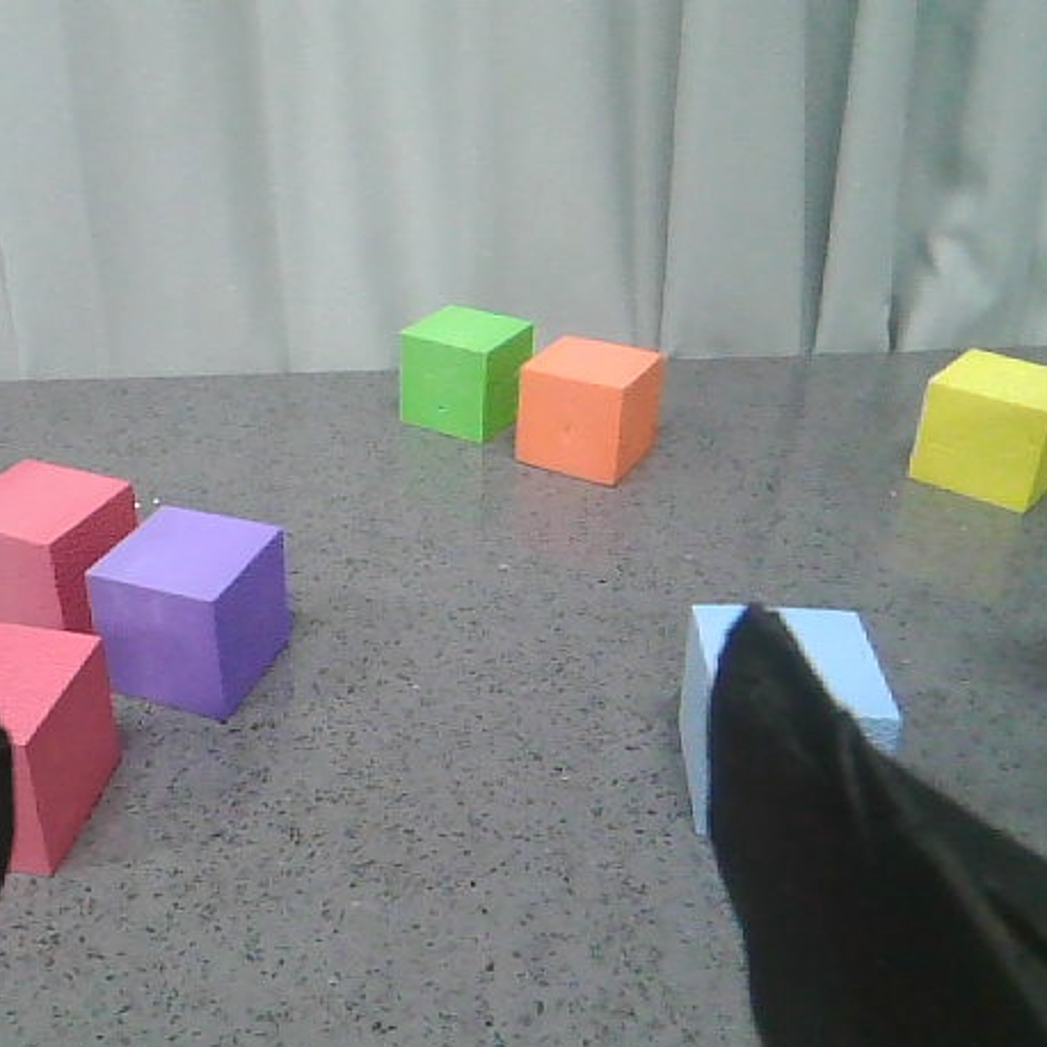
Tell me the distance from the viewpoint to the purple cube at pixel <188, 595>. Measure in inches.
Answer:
17.2in
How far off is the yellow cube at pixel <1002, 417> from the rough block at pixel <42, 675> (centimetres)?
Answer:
49.0cm
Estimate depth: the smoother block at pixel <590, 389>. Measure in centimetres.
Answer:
61.0cm
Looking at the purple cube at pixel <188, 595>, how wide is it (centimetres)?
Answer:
9.0cm
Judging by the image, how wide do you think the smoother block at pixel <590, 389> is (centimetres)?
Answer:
8.4cm
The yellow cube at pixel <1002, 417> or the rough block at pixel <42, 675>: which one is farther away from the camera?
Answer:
The yellow cube
